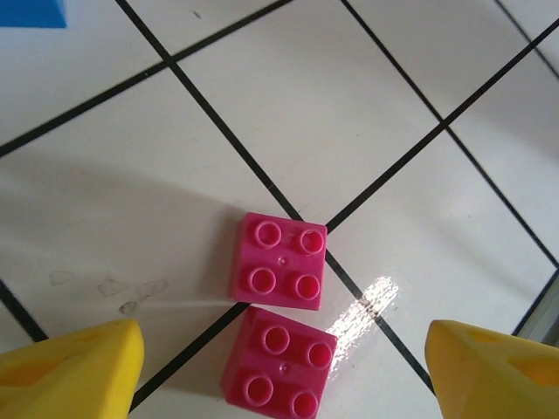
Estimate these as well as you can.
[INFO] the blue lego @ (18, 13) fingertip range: 15 centimeters
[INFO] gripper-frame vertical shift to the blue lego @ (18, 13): up: 8 centimeters
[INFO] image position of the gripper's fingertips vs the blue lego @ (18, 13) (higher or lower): lower
